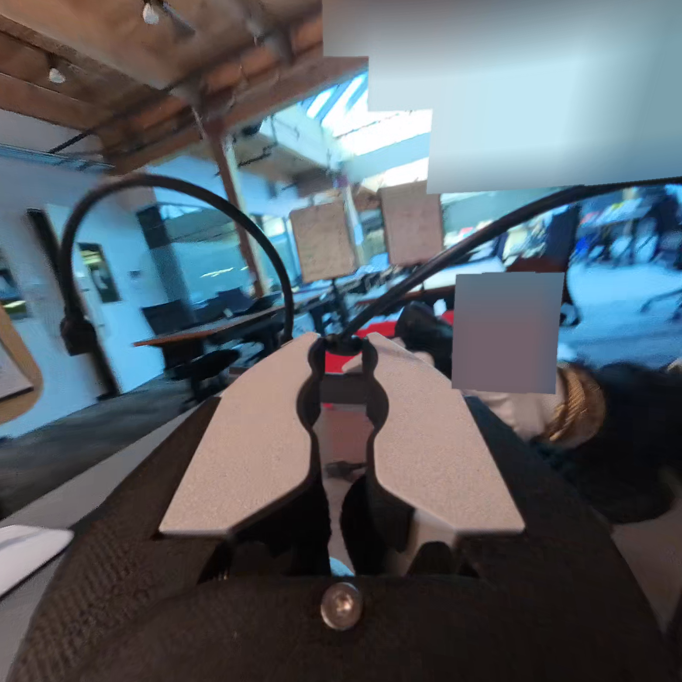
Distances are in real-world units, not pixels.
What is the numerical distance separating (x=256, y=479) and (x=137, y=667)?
1.29 inches

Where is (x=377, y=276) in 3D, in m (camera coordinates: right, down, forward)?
(0.482, -0.802, 4.680)

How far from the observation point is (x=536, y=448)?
310mm

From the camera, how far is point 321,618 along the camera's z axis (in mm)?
46

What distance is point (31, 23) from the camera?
2.792m

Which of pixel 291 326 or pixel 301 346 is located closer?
pixel 301 346

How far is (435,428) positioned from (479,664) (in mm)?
46

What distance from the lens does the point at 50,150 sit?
4.335 meters

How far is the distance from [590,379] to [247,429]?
0.294 meters

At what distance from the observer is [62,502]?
0.474m

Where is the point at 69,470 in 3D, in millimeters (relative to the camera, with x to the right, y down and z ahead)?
(-1949, 949, 2483)

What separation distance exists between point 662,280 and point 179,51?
18.745 feet

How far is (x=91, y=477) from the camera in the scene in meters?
0.534

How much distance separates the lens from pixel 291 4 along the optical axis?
3.638 meters

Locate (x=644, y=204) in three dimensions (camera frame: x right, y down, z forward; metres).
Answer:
(3.523, -1.546, 4.168)

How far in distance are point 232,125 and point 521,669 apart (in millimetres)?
5383

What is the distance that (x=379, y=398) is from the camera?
0.097 metres

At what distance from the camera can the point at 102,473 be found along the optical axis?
1.761 ft

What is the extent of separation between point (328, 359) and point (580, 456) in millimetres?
340
